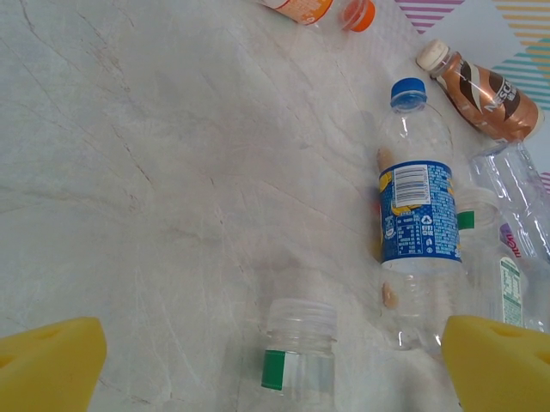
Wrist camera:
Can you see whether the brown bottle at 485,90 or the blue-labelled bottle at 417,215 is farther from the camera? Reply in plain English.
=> Seen from the camera, of the brown bottle at 485,90 and the blue-labelled bottle at 417,215 the further one is the brown bottle.
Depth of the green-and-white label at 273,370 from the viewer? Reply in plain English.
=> The depth of the green-and-white label at 273,370 is 0.177 m.
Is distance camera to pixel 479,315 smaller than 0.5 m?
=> yes
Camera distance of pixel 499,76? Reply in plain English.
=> Seen from the camera, pixel 499,76 lies at a depth of 0.385 m.
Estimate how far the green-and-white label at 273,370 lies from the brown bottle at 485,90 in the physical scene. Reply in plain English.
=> The distance of the brown bottle at 485,90 from the green-and-white label at 273,370 is about 0.387 m.
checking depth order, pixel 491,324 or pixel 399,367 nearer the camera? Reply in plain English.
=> Between pixel 491,324 and pixel 399,367, the lens is nearest to pixel 491,324.
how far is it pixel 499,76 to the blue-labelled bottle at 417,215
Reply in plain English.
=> From pixel 499,76 to the blue-labelled bottle at 417,215 it is 0.261 m.
